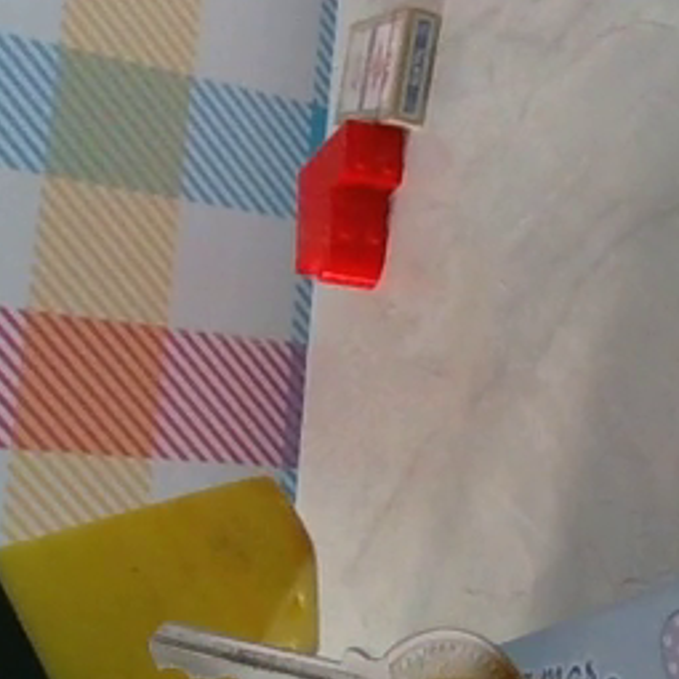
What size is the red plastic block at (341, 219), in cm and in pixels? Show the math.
True span ≈ 8.4 cm
Opposite edges: (329, 279), (361, 123)
Span in pixels = √((361 - 329)² + (279 - 123)²) = 159 px
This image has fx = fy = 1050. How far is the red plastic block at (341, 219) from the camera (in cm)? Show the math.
Depth = focal length · true span / span in pixels = 1050 · 8.4 / 159 = 55.5 cm
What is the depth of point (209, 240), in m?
0.711
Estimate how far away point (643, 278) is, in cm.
36.1
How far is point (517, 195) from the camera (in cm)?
44.4
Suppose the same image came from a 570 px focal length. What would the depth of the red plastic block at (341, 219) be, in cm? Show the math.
Depth = focal length · true span / span in pixels = 570 · 8.4 / 159 = 30.1 cm
